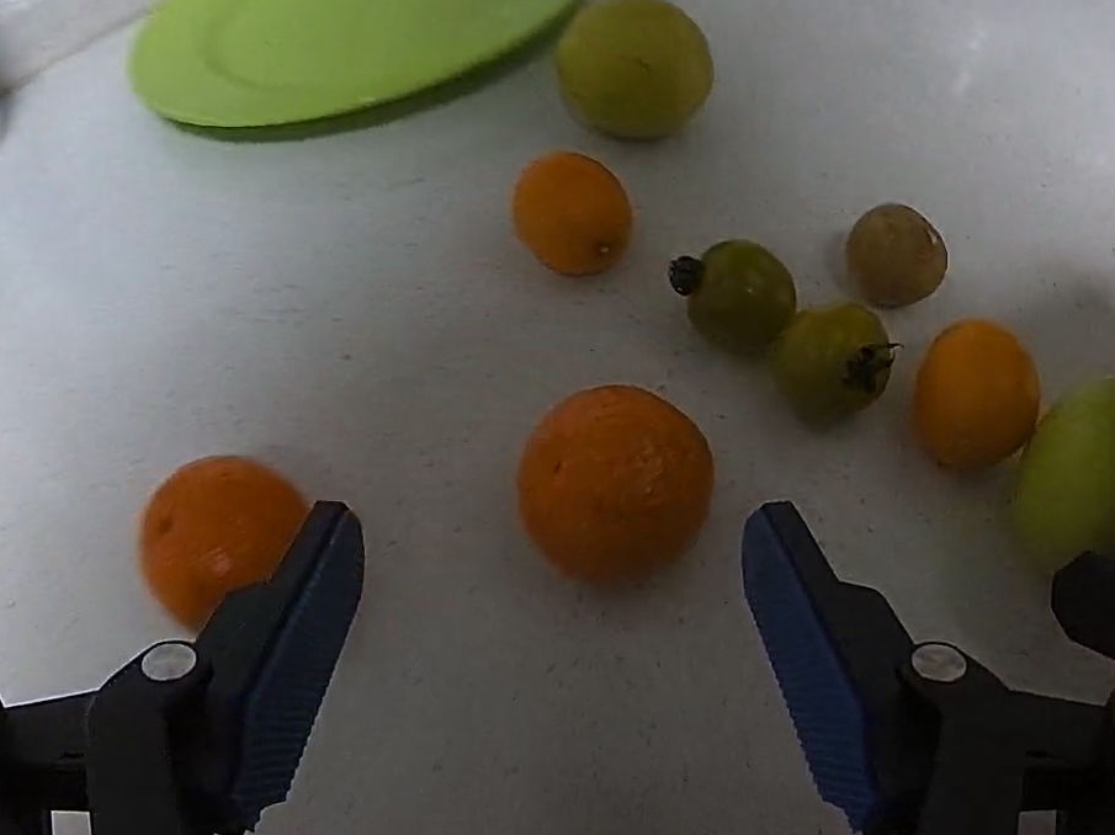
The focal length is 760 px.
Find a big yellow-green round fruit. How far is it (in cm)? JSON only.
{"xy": [632, 60], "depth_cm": 22.1}
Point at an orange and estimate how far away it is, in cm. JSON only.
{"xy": [611, 472], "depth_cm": 13.9}
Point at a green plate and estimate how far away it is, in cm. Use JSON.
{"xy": [359, 5], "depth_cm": 32.9}
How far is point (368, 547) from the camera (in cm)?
17.1
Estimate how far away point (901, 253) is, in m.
0.185
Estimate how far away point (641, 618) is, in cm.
15.5
